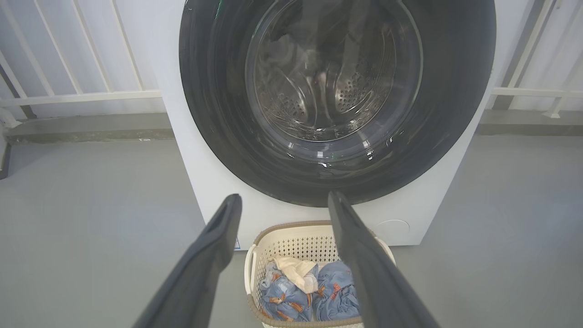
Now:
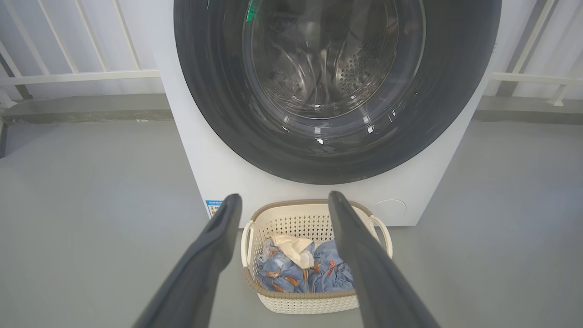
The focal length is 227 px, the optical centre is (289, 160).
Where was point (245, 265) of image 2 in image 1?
[248, 292]
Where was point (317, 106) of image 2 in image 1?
[318, 130]
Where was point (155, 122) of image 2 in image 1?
[157, 141]
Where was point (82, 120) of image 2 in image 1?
[85, 139]
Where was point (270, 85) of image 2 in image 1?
[270, 108]
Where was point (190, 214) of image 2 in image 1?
[190, 236]
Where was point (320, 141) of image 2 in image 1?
[323, 165]
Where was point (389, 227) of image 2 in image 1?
[392, 246]
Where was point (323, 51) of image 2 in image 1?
[322, 74]
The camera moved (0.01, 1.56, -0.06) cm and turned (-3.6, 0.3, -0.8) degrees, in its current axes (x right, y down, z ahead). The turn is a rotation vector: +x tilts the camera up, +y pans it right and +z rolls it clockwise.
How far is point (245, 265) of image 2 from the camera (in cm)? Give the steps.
Same point in image 1: (248, 292)
Lens distortion: small
Without the rotation = (248, 292) rotated by (3.6, -0.3, 0.8) degrees = (246, 273)
Parallax in y = 273 − 265 = 8 px, too small to triangulate
Estimated depth ≈ 42.1 cm
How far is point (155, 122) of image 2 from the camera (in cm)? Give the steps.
Same point in image 1: (157, 141)
Lens distortion: small
Without the rotation = (157, 141) rotated by (3.6, -0.3, 0.8) degrees = (155, 125)
Parallax in y = 125 − 122 = 3 px, too small to triangulate
Estimated depth ≈ 122.5 cm
